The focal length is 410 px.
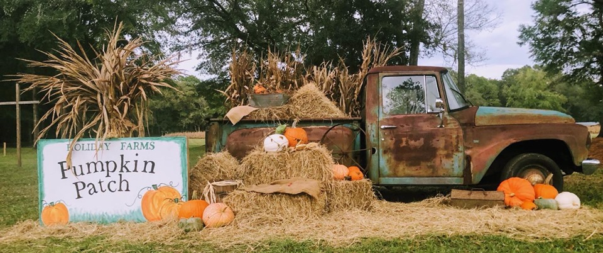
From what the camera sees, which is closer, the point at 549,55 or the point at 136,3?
the point at 136,3

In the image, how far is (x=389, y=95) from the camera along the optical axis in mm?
5289

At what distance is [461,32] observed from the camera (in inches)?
474

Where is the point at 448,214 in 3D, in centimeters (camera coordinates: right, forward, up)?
(158, 444, -95)

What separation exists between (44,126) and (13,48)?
18.2 feet

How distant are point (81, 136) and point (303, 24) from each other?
47.1 ft

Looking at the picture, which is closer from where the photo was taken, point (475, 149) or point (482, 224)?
point (482, 224)

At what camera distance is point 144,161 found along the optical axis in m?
4.54

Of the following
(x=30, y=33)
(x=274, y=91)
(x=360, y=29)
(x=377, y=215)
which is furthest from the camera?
(x=30, y=33)

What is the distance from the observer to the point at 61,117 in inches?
182

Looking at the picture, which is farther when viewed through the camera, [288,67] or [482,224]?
[288,67]

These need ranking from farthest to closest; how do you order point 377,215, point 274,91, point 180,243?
point 274,91, point 377,215, point 180,243

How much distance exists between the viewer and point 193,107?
181 ft

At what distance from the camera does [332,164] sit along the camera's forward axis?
4.72m

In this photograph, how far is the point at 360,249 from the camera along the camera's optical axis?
3492 millimetres

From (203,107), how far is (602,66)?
44.0 m

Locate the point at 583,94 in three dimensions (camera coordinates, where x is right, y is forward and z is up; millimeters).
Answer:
(17539, 25641, 1970)

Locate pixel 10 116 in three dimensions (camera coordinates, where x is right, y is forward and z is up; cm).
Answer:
(-1958, 2781, 66)

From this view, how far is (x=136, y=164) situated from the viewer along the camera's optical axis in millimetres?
4531

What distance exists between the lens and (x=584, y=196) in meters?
5.83

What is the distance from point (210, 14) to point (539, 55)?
1694cm

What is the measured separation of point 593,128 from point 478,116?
1574 inches

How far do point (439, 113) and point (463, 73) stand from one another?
308 inches
